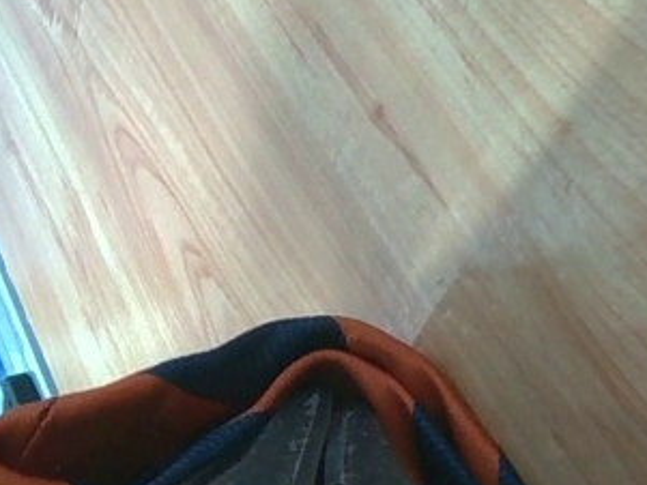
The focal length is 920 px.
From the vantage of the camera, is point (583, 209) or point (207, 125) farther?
point (207, 125)

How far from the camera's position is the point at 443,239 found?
0.439 feet

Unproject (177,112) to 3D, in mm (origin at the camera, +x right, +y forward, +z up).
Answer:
(-32, 207, 28)

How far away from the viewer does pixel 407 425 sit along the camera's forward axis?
135mm

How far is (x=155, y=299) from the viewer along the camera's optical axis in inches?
9.77

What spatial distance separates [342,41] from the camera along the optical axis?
5.72 inches

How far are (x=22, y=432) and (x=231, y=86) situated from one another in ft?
0.275

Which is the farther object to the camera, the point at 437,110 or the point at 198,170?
the point at 198,170

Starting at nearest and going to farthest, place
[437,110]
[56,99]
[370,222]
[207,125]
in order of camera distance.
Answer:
[437,110] → [370,222] → [207,125] → [56,99]

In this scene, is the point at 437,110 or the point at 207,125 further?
the point at 207,125

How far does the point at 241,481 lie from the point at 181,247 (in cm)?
12.5

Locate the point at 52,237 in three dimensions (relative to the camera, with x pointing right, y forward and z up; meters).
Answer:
(-0.093, 0.325, 0.002)

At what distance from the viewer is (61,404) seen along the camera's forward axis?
128mm

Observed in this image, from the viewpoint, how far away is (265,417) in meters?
0.134

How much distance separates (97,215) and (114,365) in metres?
0.051

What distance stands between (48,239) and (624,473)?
0.258m

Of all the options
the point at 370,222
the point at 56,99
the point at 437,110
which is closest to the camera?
the point at 437,110

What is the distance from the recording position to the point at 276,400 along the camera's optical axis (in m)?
0.136

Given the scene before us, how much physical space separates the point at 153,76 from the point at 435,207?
0.102 m

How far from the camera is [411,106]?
134mm

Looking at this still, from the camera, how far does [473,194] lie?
0.126 metres

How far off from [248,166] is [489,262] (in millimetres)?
71

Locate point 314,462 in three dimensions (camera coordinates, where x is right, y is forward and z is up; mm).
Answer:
(-1, 111, -27)
